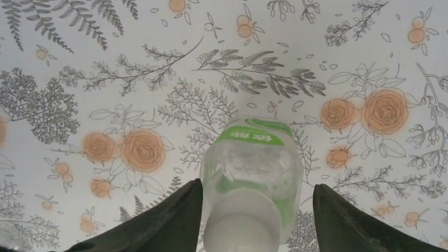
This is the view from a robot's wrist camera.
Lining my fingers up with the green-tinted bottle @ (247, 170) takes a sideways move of 0.005 m left.
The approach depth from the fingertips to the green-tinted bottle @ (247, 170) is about 0.010 m.
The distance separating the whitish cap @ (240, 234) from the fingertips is 0.025 m.
